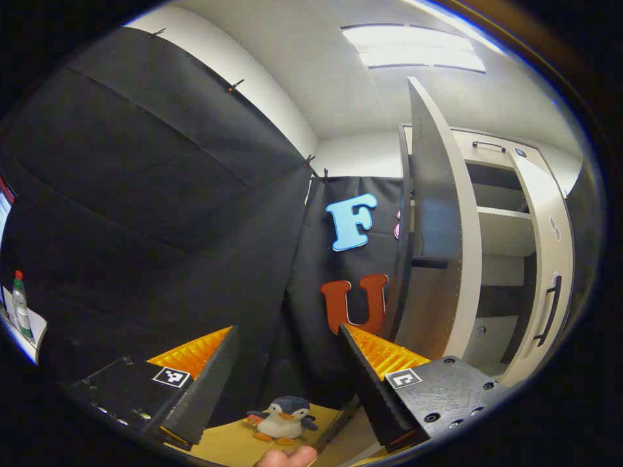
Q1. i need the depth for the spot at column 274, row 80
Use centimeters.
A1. 136.9 centimeters

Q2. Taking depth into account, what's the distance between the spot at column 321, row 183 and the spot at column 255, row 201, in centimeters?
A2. 57.0 centimeters

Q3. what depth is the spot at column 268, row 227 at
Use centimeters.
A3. 80.9 centimeters

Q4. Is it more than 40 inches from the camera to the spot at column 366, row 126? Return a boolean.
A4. true

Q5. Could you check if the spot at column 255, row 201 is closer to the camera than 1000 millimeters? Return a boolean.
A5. true

